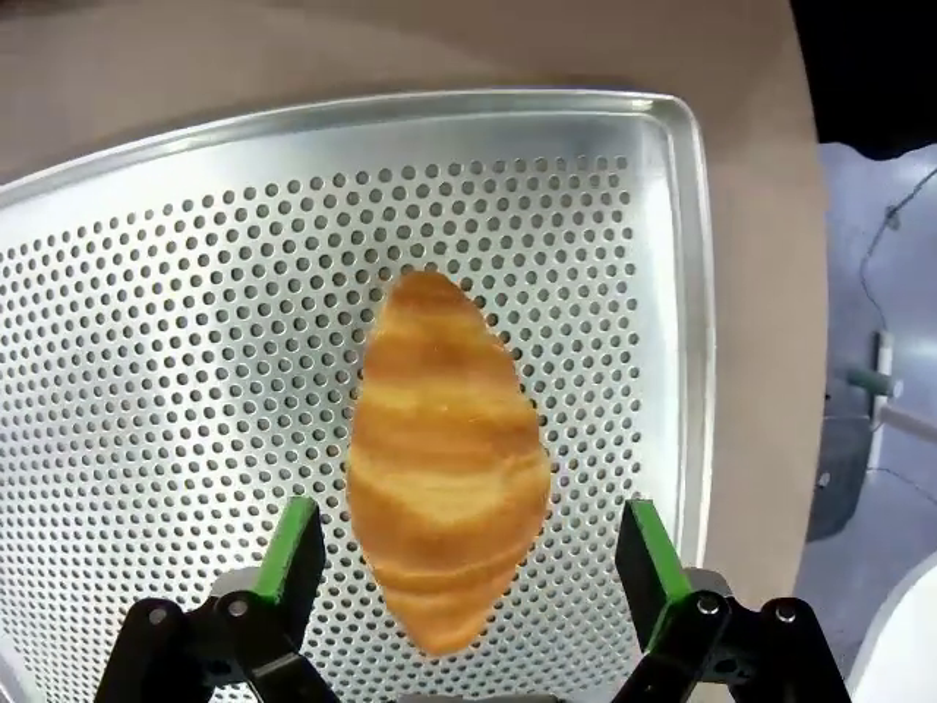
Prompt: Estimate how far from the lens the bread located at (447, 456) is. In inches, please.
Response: 6.0 in.

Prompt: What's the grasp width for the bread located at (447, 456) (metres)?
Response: 0.066 m.

